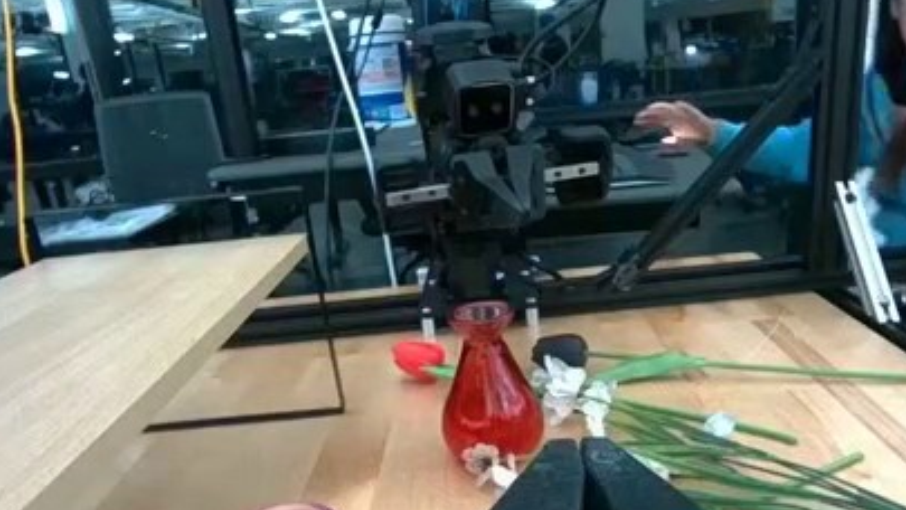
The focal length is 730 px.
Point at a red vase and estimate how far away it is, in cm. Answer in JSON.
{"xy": [493, 417], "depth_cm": 46.2}
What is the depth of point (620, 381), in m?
0.591
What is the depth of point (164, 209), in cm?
208.0
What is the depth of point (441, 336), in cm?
74.3
